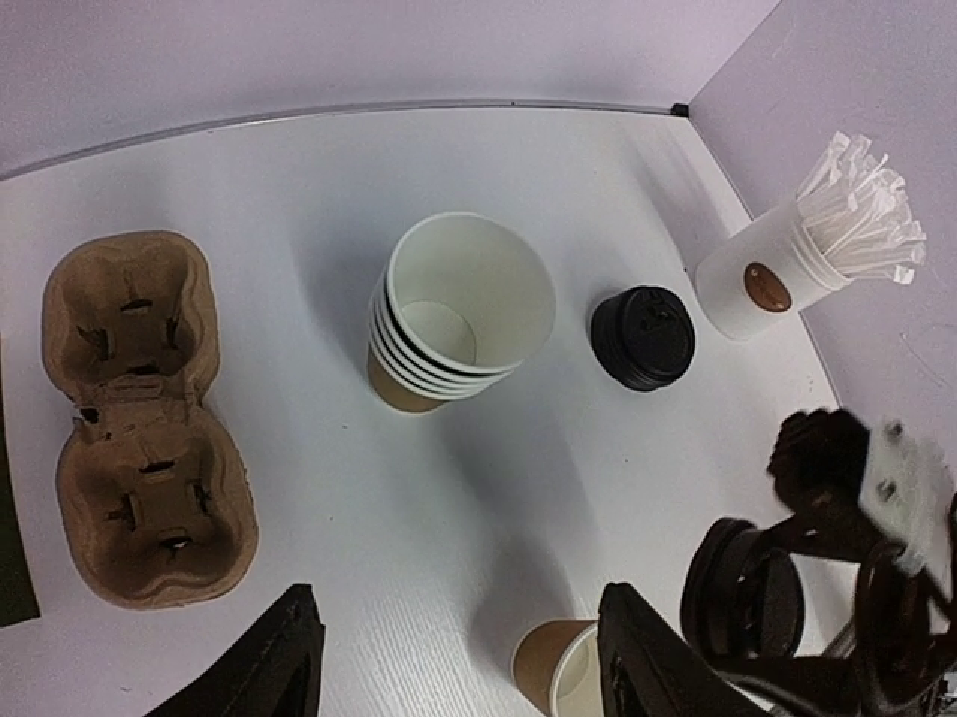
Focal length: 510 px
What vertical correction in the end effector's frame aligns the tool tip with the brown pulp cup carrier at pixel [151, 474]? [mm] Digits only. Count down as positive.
87

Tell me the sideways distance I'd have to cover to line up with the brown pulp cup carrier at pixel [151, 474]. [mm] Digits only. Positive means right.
-183

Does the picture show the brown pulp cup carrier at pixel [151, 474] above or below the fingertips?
above

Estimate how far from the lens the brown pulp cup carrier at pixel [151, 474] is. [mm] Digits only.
254

